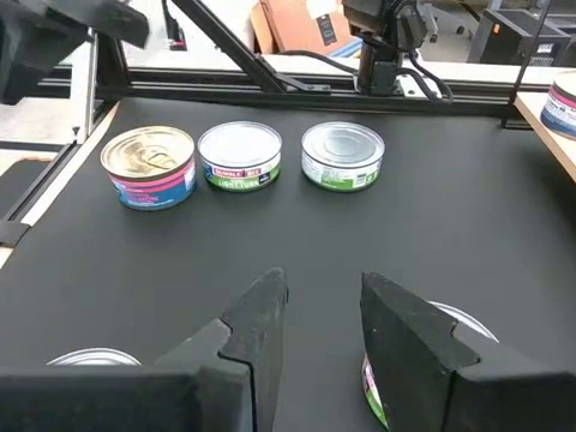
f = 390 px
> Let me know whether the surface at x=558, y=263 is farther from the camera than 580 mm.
no
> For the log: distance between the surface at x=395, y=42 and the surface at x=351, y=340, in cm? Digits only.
36.3
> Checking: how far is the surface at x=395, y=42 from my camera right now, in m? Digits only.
0.467
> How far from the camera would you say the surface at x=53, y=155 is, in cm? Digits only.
187.3
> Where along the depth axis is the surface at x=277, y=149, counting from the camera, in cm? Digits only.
39.6
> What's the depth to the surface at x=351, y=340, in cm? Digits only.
27.7
